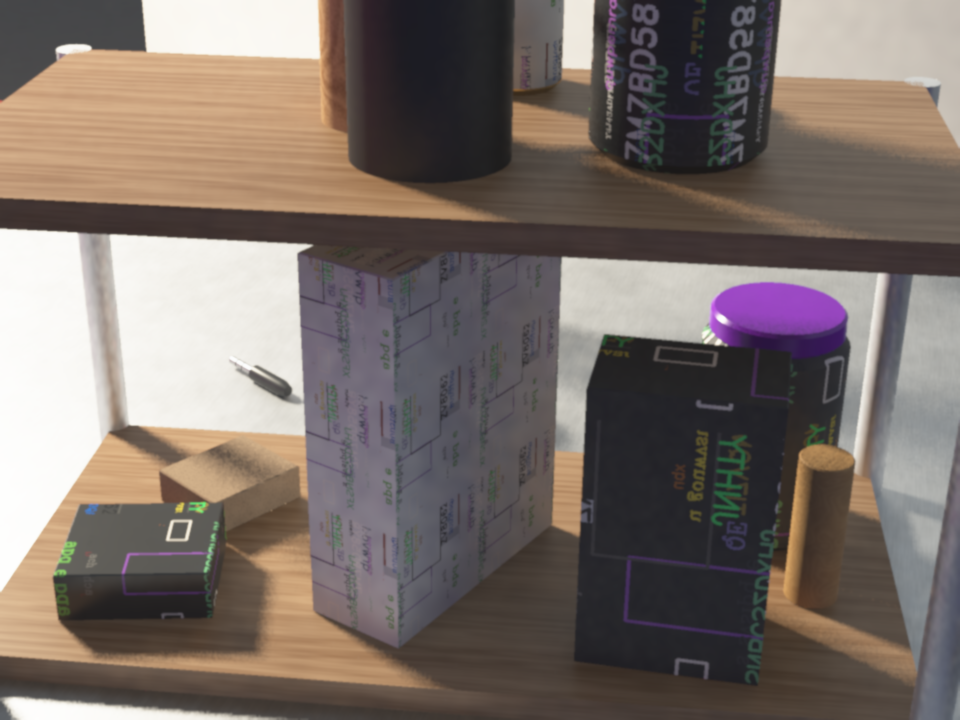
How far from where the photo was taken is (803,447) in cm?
86.5

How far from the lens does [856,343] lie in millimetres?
1195

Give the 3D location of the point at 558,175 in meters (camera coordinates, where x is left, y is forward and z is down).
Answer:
(-0.037, 0.723, -0.087)

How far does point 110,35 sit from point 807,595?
13.159ft

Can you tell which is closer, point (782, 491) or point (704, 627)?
point (704, 627)

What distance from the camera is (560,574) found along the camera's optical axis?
0.877 meters

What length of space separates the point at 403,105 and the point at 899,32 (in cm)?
99.5

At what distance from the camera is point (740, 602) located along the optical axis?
76.6cm

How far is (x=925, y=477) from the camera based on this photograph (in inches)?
39.77

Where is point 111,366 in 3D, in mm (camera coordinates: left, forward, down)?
(242, 1004, 4)

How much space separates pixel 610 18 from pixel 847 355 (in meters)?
0.262

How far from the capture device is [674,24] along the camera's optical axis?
0.690 meters

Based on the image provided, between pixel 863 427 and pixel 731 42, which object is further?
pixel 863 427

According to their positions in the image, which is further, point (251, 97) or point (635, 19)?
point (251, 97)

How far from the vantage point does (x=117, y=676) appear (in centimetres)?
80.1

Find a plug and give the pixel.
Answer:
[263, 377]

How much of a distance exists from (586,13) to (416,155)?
97.3cm

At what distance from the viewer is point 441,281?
2.472ft
